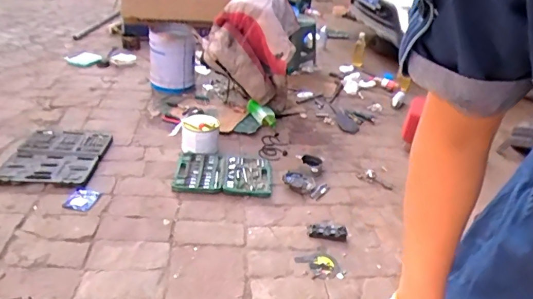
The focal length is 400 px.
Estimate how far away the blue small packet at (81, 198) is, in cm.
145.0
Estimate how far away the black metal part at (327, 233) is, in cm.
141.7
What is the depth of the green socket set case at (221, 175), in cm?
165.7
